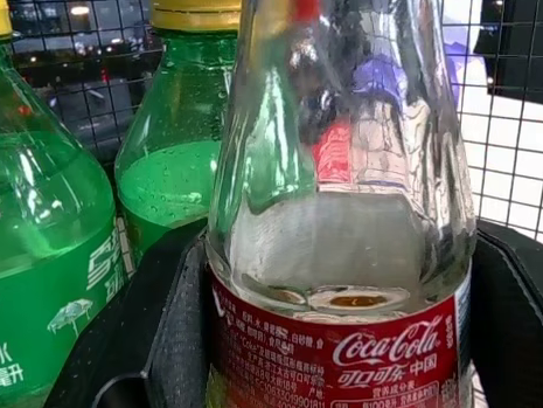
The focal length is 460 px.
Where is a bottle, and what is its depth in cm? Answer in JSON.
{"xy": [380, 350], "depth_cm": 6.6}
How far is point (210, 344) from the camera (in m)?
0.084
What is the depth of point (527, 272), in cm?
7.0
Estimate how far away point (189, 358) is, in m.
0.074
